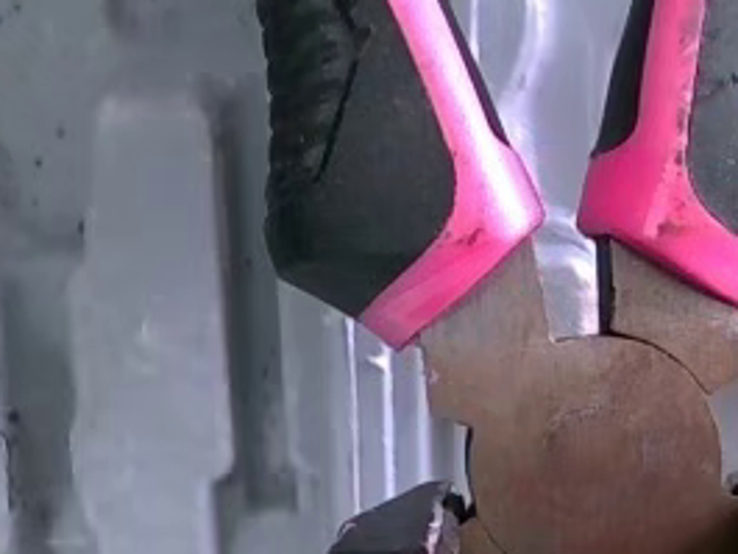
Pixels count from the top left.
Question: From the camera's point of view, is the point at (658, 265) more than 0.13 m away? (Y/N)
Answer: N

Question: Give me the range from the camera to the point at (90, 277). Reply in plain English.
Answer: The point at (90, 277) lies at roughly 0.146 m from the camera.

Question: camera to the point at (552, 104) distance pls
Reply in plain English.
Answer: The estimated depth of the point at (552, 104) from the camera is 0.144 m.

Question: For this image, determine the depth of the point at (736, 508). Reply in plain English.
Answer: The point at (736, 508) appears at a camera distance of 0.085 m.

Question: Is the point at (90, 176) less than 0.07 m from the camera? (Y/N)
Answer: N

Question: Range to the point at (48, 265)? Reply in plain English.
Answer: Measured from the camera, the point at (48, 265) is 0.153 m away.

Question: I'd like the distance from the camera to the point at (558, 435). Reply in plain English.
Answer: The point at (558, 435) appears at a camera distance of 0.087 m.

